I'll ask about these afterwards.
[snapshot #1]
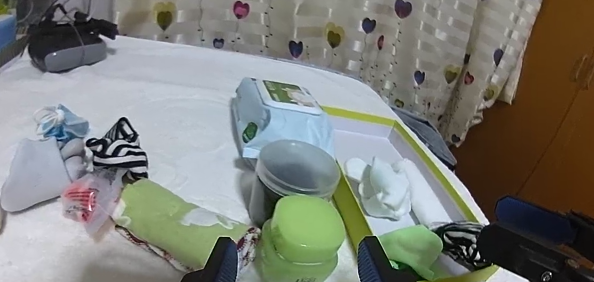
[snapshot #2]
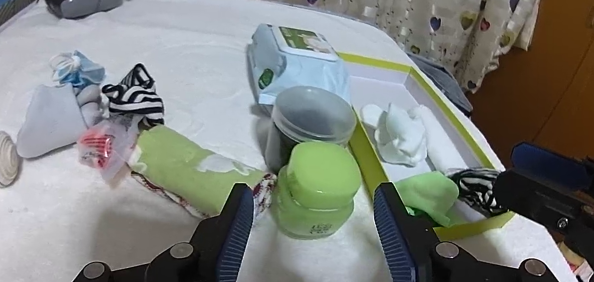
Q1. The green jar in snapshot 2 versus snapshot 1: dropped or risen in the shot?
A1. risen

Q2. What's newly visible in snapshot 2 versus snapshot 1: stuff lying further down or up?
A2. down

